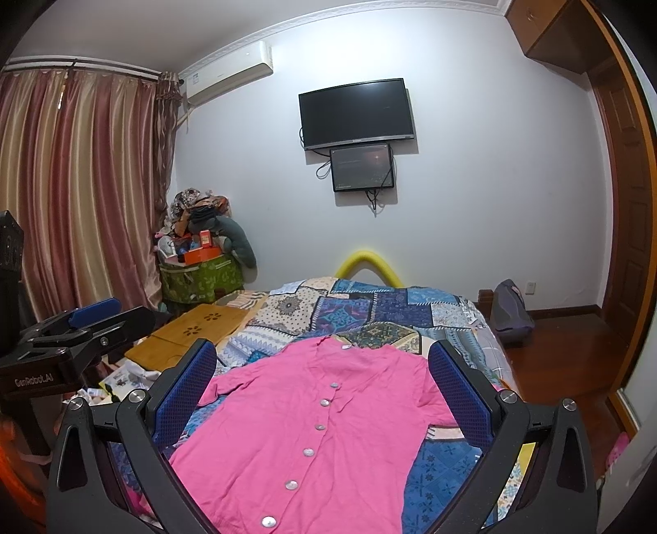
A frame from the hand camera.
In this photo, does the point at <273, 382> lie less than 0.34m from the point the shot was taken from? no
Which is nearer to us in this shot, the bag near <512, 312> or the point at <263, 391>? the point at <263, 391>
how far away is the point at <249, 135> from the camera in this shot 1.73m
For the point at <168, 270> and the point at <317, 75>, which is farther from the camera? the point at <168, 270>
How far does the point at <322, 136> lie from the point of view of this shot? 1.51m
